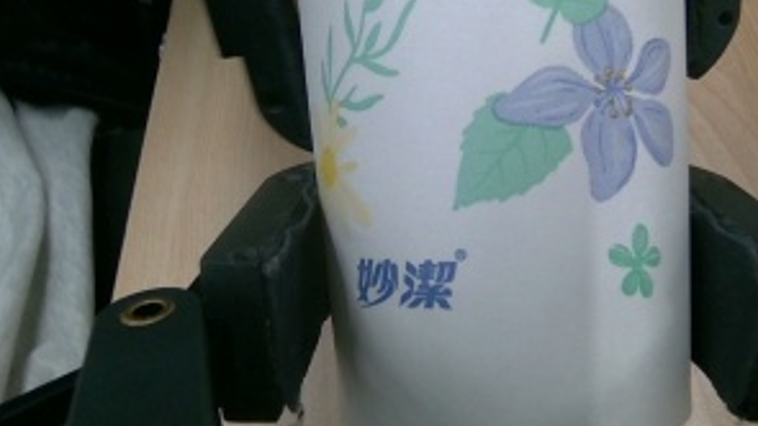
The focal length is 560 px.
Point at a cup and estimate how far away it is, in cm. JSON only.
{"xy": [507, 173], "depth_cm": 6.6}
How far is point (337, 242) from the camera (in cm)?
7.7
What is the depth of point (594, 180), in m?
0.07
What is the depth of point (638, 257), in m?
0.07
